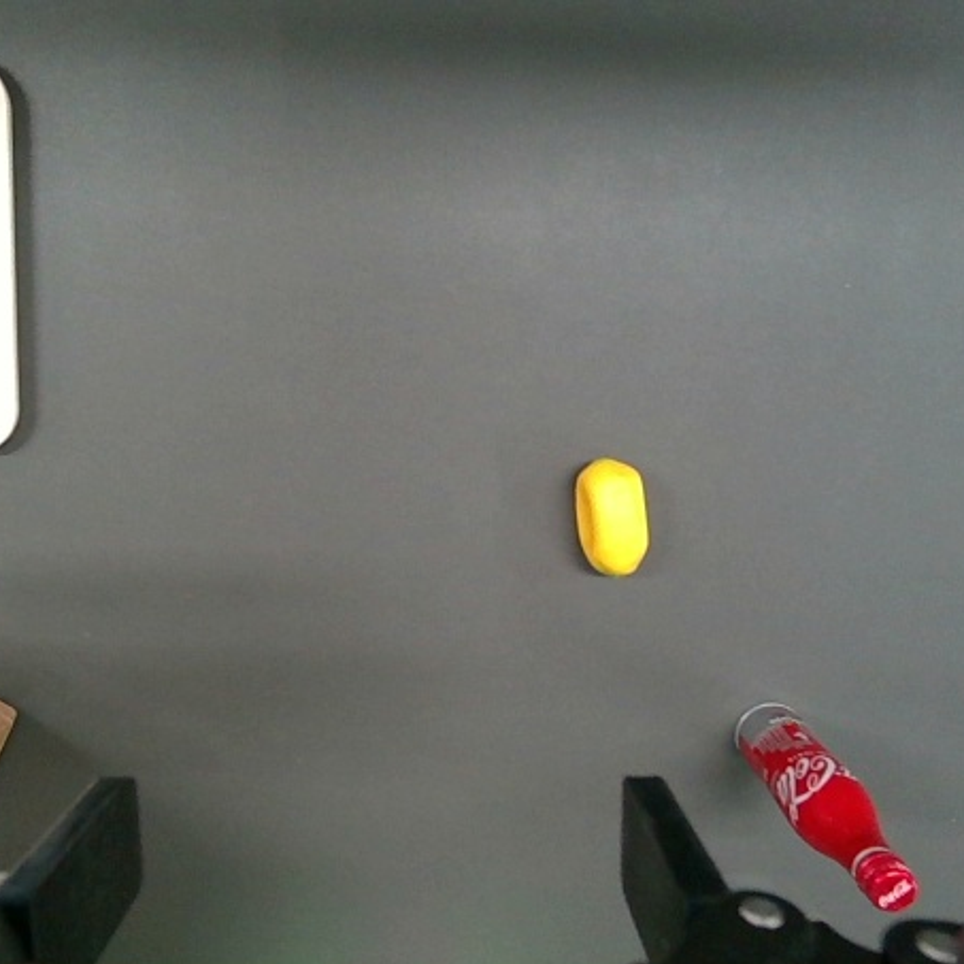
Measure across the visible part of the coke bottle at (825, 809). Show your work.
Real size ≈ 4.9 cm
Edge pixels: (800, 833), (857, 781)
Size in the image = √((857 − 800)² + (833 − 781)²) = 77 px
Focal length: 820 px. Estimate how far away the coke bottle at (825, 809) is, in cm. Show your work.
Depth = focal length × real size ÷ size in the image = 820 × 4.9 ÷ 77 = 52.2 cm
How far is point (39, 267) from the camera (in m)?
0.56
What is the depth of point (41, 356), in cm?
57.8
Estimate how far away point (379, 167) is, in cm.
54.9
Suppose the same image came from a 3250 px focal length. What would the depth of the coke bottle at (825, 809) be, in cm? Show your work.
Depth = focal length × real size ÷ size in the image = 3250 × 4.9 ÷ 77 = 206.8 cm
